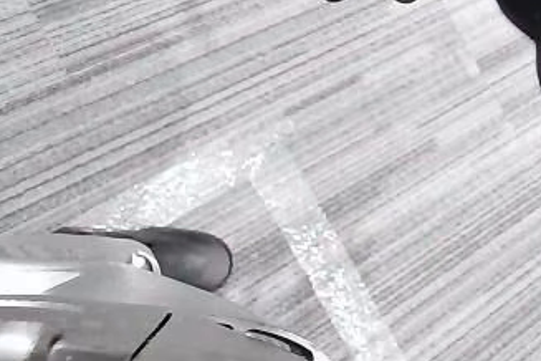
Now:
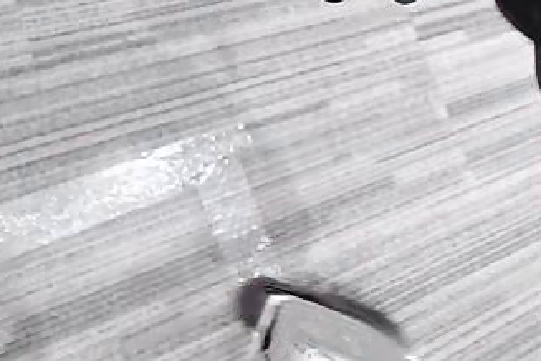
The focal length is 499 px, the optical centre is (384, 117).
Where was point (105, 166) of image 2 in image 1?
[158, 171]
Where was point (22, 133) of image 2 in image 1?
[71, 150]
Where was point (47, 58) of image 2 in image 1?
[80, 72]
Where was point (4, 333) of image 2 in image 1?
hidden
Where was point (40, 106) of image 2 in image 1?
[84, 121]
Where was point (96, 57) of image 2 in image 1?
[128, 63]
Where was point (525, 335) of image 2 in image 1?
out of view
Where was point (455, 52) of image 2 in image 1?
[478, 6]
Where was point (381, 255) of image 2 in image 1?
[433, 217]
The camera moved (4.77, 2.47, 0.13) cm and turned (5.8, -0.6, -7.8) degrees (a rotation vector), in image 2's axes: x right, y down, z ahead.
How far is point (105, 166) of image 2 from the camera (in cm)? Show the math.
Same point in image 1: (158, 171)
Lens distortion: small
Without the rotation = (158, 171) rotated by (-5.8, 0.6, 7.8) degrees = (153, 191)
Disparity in x = 153 - 105 = 48 px
Pixels from centre = 153 - 384 = -231 px
Depth = (focal length · move right - pixels from centre · move ahead) / disparity = (499 · 4.77 - (-231) · 0.13) / 48 = (2380.23 - (-30.03)) / 48 = 2410.26 / 48 = 50.2 cm
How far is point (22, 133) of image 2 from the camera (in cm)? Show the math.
Same point in image 1: (71, 150)
Lens distortion: small
Without the rotation = (71, 150) rotated by (-5.8, 0.6, 7.8) degrees = (71, 158)
Disparity in x = 71 - 22 = 49 px
Pixels from centre = 71 - 384 = -313 px
Depth = (focal length · move right - pixels from centre · move ahead) / disparity = (499 · 4.77 - (-313) · 0.13) / 49 = (2380.23 - (-40.69)) / 49 = 2420.92 / 49 = 49.4 cm
